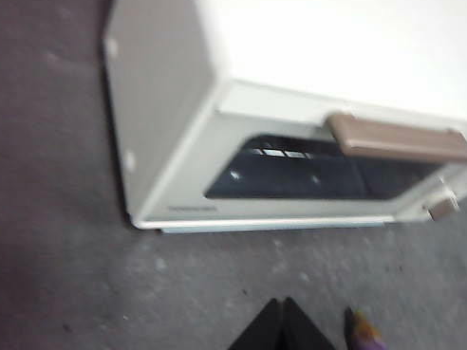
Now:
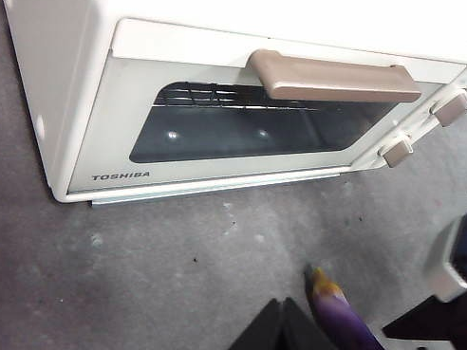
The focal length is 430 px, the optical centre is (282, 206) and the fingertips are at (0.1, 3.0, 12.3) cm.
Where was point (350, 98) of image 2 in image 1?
[408, 156]
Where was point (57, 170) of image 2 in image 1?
[141, 199]
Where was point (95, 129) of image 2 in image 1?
[183, 168]
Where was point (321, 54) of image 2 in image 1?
[389, 118]
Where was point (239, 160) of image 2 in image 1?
[292, 203]
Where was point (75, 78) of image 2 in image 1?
[178, 125]
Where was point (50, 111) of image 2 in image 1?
[144, 149]
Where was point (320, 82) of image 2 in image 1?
[386, 142]
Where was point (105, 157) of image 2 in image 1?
[184, 192]
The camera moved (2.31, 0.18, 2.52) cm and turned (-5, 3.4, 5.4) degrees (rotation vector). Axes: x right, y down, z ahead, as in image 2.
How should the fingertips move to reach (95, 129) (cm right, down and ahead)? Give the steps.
Match in image 1: (183, 168)
Lens distortion: small
Without the rotation = (183, 168) rotated by (5, -3.4, -5.4) degrees = (149, 140)
Shift in x = 149 - 95 = 54 px
Pixels from centre = 149 - 282 = -133 px
Depth = (focal length · move right - pixels from centre · move ahead) / shift = (430 · 2.31 - (-133) · 2.52) / 54 = (993.3 - (-335.16)) / 54 = 1328.46 / 54 = 24.6 cm
Right of the camera = (x - centre x) · depth / focal length = (95 - 282) · 24.6 / 430 = -10.7 cm
Down from the camera = (y - centre y) · depth / focal length = (129 - 206) · 24.6 / 430 = -4.4 cm
From the fingertips = (right, down, depth) - fingertips = (-10.7, -4.4, 24.6) - (0.1, 3.0, 12.3) = (-10.8, -7.4, 12.3) cm
Between the fingers? no
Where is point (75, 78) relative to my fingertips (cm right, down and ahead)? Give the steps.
Match in image 1: (178, 125)
Lens distortion: small
Without the rotation = (178, 125) rotated by (5, -3.4, -5.4) degrees = (139, 96)
Shift in x = 139 - 75 = 64 px
Pixels from centre = 139 - 282 = -143 px
Depth = (focal length · move right - pixels from centre · move ahead) / shift = (430 · 2.31 - (-143) · 2.52) / 64 = (993.3 - (-360.36)) / 64 = 1353.66 / 64 = 21.2 cm
Right of the camera = (x - centre x) · depth / focal length = (75 - 282) · 21.2 / 430 = -10.2 cm
Down from the camera = (y - centre y) · depth / focal length = (78 - 206) · 21.2 / 430 = -6.3 cm
From the fingertips = (right, down, depth) - fingertips = (-10.2, -6.3, 21.2) - (0.1, 3.0, 12.3) = (-10.3, -9.3, 8.9) cm
Between the fingers? no
